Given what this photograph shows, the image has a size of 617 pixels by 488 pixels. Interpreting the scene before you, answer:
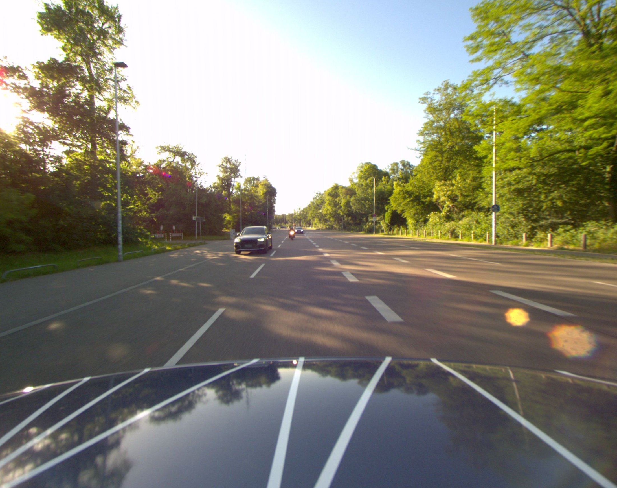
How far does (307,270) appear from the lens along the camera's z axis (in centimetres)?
954

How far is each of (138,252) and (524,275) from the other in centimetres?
2162

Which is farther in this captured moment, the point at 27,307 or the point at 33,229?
the point at 33,229

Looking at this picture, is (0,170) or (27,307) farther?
(0,170)

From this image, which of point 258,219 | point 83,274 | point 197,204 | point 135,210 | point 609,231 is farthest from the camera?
point 258,219

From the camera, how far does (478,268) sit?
9.12 metres

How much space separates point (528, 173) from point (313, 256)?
618 inches

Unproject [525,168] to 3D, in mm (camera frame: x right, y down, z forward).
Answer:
(15145, -5275, 18053)

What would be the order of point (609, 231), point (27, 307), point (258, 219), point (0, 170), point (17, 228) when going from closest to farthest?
point (27, 307) < point (17, 228) < point (0, 170) < point (609, 231) < point (258, 219)

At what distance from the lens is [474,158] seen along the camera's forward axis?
3291 centimetres

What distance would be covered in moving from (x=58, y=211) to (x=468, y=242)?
2760 cm

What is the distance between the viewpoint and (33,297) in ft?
22.1

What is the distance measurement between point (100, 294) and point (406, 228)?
1471 inches

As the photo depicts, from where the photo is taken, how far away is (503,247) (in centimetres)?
1669

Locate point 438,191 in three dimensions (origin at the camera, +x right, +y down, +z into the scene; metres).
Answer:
(15.20, -6.23, 30.15)

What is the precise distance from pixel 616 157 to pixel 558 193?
297 cm

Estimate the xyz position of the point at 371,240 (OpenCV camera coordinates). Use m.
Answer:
(5.71, -0.33, 23.60)

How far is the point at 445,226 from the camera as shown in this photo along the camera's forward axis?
26.7 m

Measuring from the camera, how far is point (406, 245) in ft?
59.5

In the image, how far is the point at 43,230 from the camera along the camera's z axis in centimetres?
1360

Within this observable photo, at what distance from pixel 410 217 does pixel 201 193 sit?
98.2ft

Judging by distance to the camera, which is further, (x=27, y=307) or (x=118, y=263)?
(x=118, y=263)

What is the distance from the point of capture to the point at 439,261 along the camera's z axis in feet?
35.7
